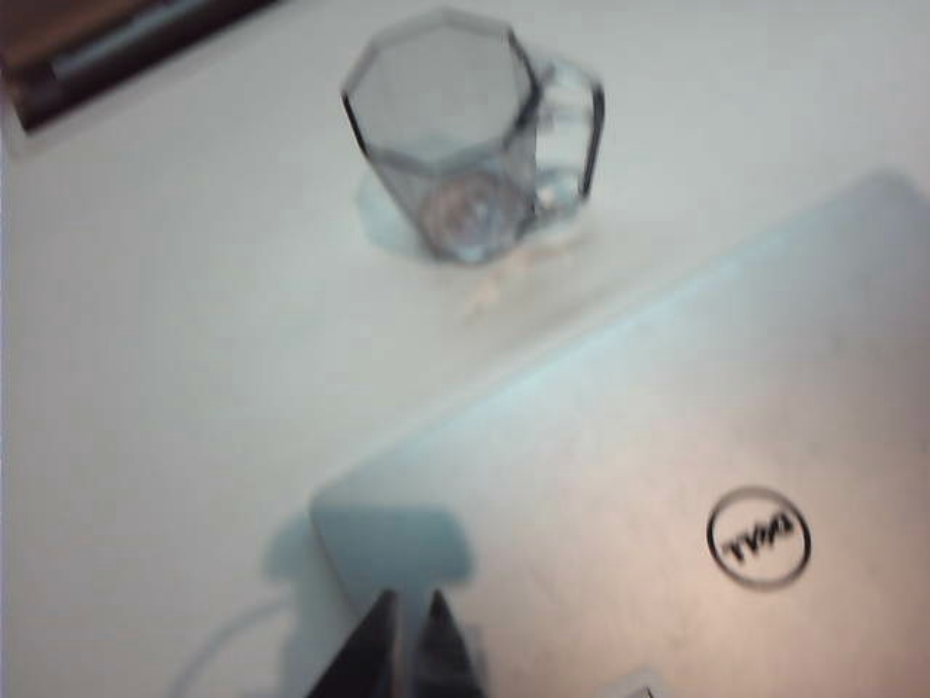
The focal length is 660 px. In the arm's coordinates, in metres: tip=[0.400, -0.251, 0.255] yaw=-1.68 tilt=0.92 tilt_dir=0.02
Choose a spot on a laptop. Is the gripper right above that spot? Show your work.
Laptop: pixel (683, 509)
Spot straight below the gripper: (532, 628)
Error right in the picture ≈ 0.065 m
Error up in the picture ≈ 0.047 m
Picture right, in the arm's axes = (cos(yaw), sin(yaw)) = (cos(-1.68), sin(-1.68)) = (-0.109, -0.994)
Picture up, in the arm's axes = (-sin(yaw), cos(yaw)) = (0.994, -0.109)
Move = error right × picture right + error up × picture up = 0.065 × (-0.109, -0.994) + 0.047 × (0.994, -0.109) = (0.040, -0.070) m
Target = tip + move = (0.400, -0.251) + (0.040, -0.070) = (0.440, -0.321) m
Length of the move = √(0.040² + (-0.070)²) = 0.081 m
Lined up (within 0.02 m)? 0.081 ≥ 0.02, so no
